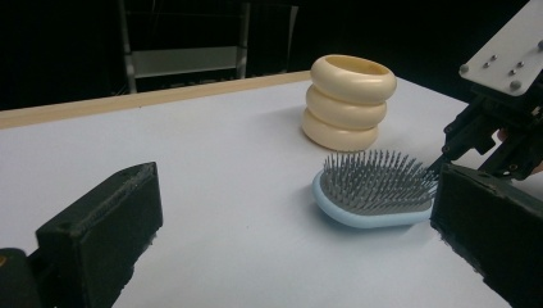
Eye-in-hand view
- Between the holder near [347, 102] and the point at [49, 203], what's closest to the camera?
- Closer: the point at [49, 203]
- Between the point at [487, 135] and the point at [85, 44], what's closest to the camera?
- Closer: the point at [487, 135]
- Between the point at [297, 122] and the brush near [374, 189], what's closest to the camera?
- Closer: the brush near [374, 189]
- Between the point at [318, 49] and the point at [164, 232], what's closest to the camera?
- Closer: the point at [164, 232]
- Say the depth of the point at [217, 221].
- 23.3 centimeters, roughly.
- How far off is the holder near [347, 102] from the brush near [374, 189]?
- It's about 11.3 centimeters.
